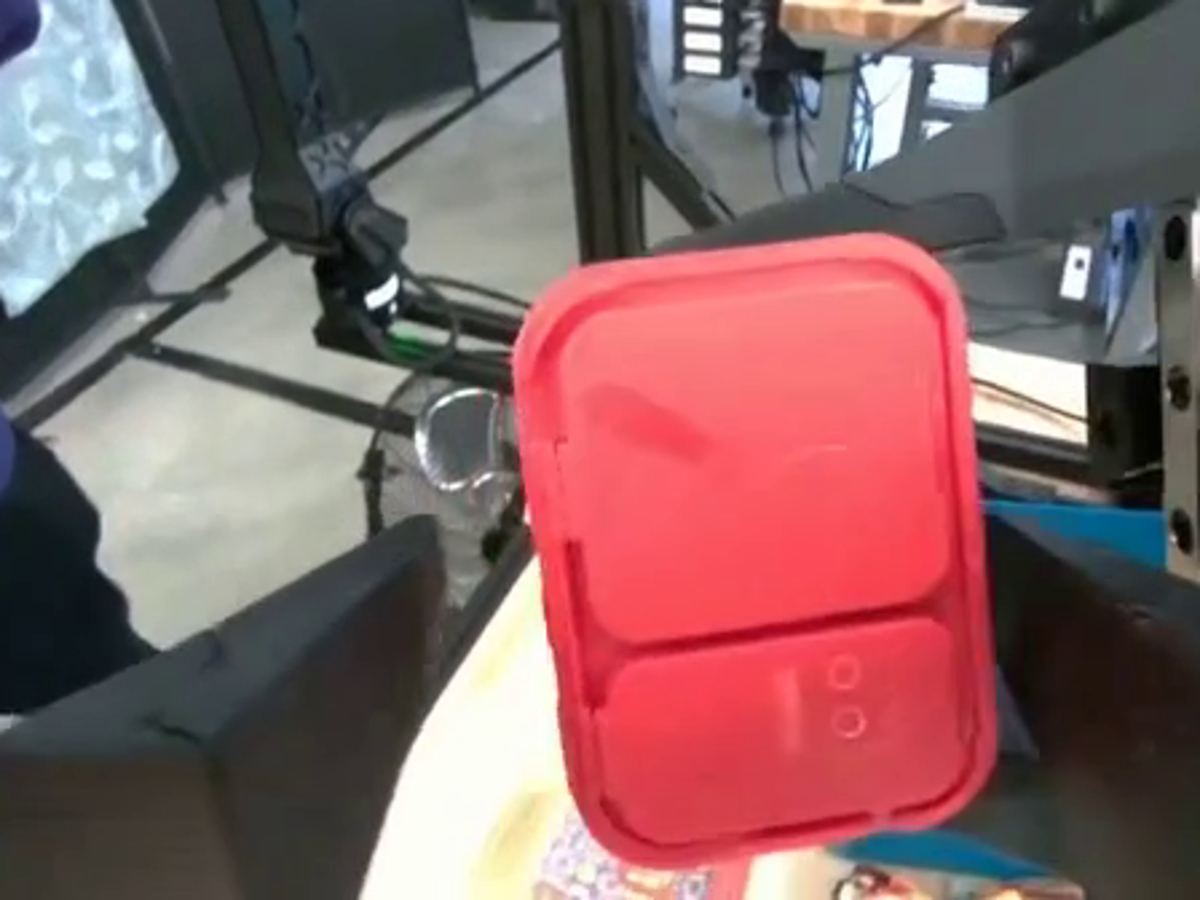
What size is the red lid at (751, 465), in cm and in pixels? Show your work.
Actual size: about 6.2 cm
Endpoints: (727, 252), (794, 843)
Apparent size = sqrt((794 - 727)^2 + (843 - 252)^2) = 595 px
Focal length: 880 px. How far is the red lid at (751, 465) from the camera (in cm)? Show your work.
Depth = focal length * actual size / apparent size = 880 * 6.2 / 595 = 9.2 cm
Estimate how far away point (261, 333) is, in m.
2.22
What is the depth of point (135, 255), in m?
2.33
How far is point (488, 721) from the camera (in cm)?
47.0
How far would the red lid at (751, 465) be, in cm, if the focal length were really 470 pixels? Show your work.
Depth = focal length * actual size / apparent size = 470 * 6.2 / 595 = 4.9 cm
